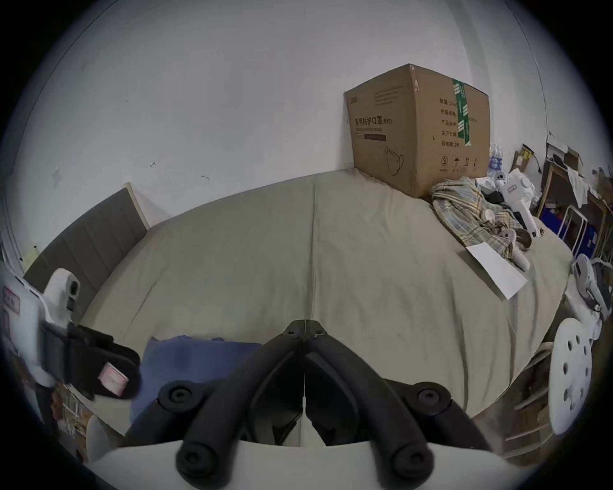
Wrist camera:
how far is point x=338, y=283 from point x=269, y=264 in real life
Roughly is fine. approximately 168 mm
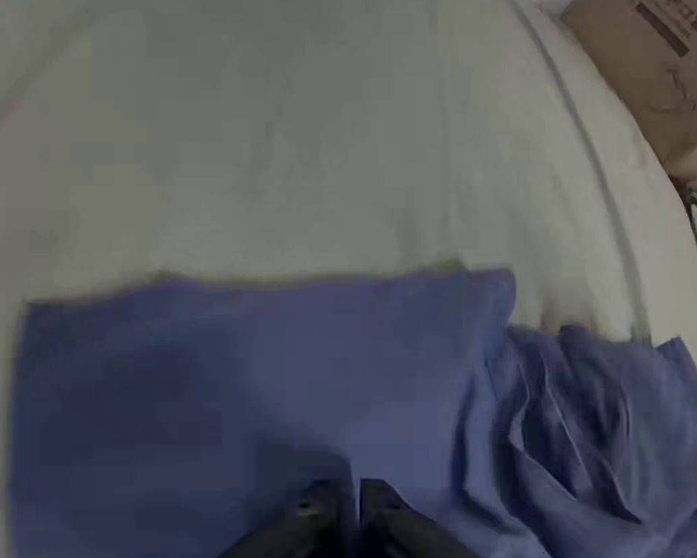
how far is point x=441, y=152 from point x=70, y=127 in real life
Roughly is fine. approximately 201 mm
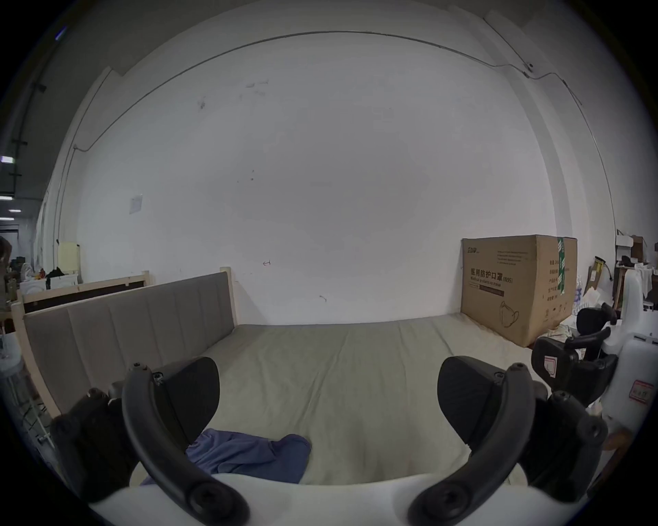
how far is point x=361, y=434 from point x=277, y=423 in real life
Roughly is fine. approximately 217 mm
